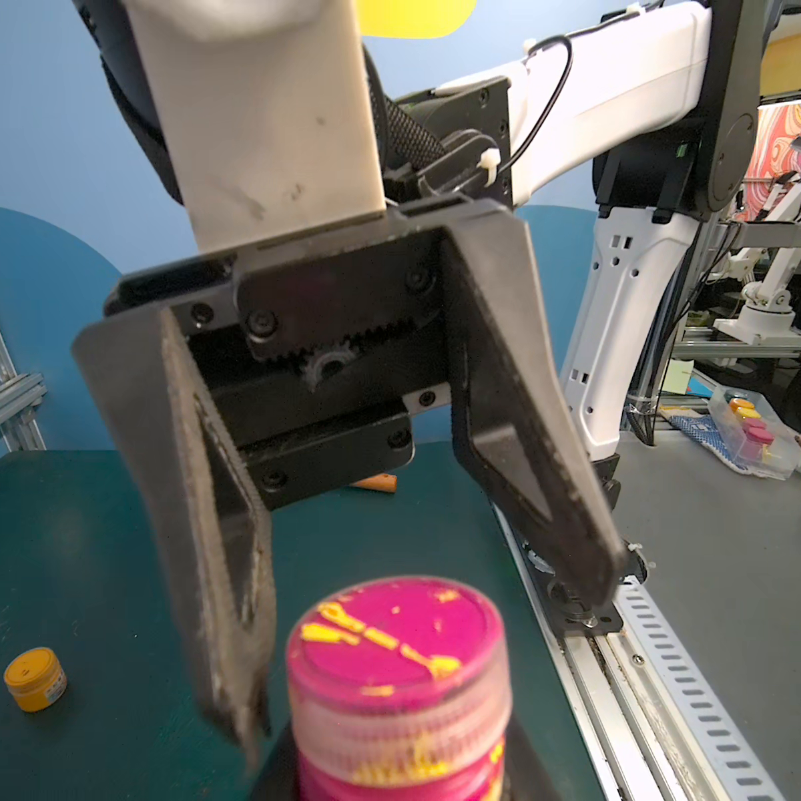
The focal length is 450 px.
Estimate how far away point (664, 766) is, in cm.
34.0
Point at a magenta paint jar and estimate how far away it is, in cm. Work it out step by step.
Position in the image: (398, 649)
Opposite edges: (289, 688), (510, 688)
Size in pixels = 510 - 289 = 221 px
Actual size ≈ 3.3 cm
Distance from the camera = focal length · actual size / size in pixels = 450 · 3.3 / 221 = 6.7 cm
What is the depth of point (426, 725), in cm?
6.0
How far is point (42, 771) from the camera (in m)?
0.319
